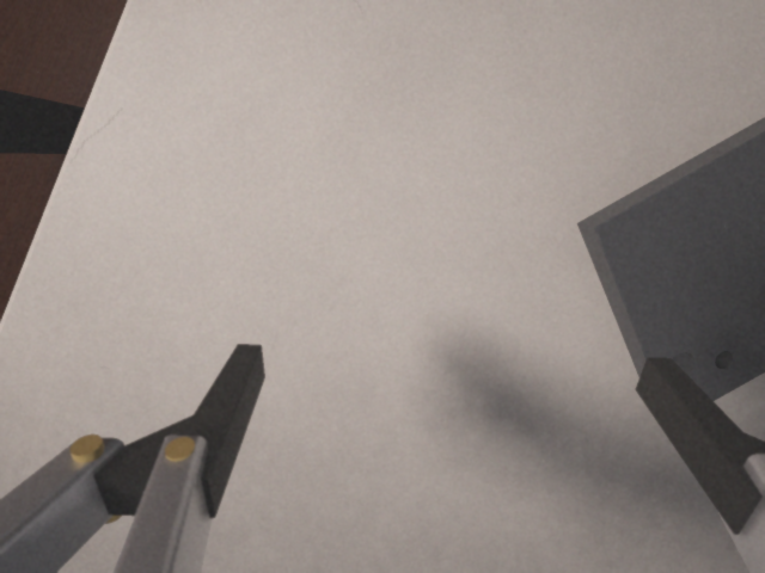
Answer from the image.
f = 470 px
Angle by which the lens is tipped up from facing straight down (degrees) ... 17 deg
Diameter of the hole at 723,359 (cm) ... 0.8cm
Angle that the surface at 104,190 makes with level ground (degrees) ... 0 deg
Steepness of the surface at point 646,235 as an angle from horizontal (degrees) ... 0 deg
